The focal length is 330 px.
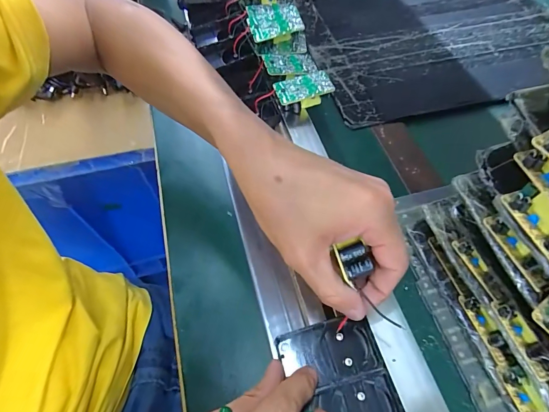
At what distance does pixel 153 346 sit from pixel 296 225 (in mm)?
312

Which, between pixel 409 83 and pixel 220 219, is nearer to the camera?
pixel 220 219

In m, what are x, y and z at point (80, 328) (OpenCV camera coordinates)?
(-0.209, 0.132, 0.370)

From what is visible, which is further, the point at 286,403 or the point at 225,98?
the point at 225,98

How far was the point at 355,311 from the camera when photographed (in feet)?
0.743

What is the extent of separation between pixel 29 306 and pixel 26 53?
235 mm

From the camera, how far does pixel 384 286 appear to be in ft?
0.730

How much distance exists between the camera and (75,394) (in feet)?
1.156

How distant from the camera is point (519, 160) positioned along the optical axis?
21.6 cm

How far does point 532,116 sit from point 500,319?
16.9 centimetres

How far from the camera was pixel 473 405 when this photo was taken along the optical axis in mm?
278

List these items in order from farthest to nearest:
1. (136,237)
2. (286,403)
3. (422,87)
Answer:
(136,237)
(422,87)
(286,403)

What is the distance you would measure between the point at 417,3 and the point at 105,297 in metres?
0.729

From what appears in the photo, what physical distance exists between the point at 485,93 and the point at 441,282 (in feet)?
1.069

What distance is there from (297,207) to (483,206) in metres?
0.172

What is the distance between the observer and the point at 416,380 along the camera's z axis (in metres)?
0.239

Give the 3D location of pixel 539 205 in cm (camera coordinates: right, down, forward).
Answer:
(18.0, 0.0, 21.7)

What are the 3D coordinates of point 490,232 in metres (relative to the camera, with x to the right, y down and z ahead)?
(0.171, 0.020, 0.254)

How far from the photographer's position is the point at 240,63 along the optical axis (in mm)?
420

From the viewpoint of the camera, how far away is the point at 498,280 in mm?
268

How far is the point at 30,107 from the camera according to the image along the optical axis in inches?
21.12

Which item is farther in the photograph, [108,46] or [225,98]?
[108,46]

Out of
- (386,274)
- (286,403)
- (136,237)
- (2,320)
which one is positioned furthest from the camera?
(136,237)
